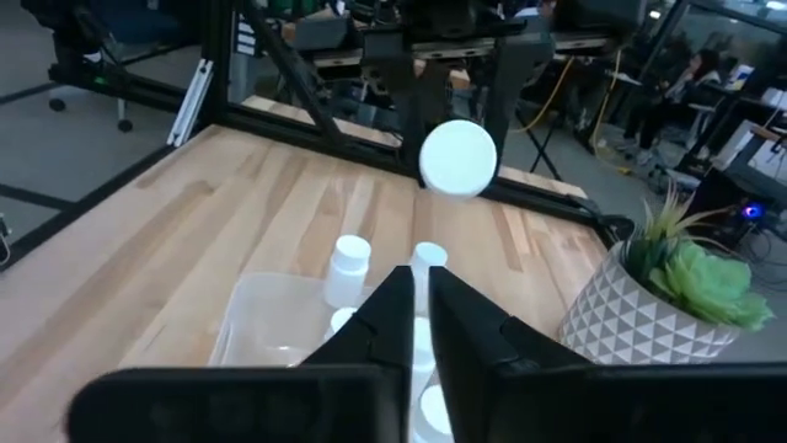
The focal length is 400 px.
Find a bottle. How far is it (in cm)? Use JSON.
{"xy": [348, 268], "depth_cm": 39.6}
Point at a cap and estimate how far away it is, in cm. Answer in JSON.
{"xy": [458, 160], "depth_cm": 19.1}
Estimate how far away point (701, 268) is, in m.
0.365
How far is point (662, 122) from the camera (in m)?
4.188
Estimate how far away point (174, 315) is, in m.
0.362
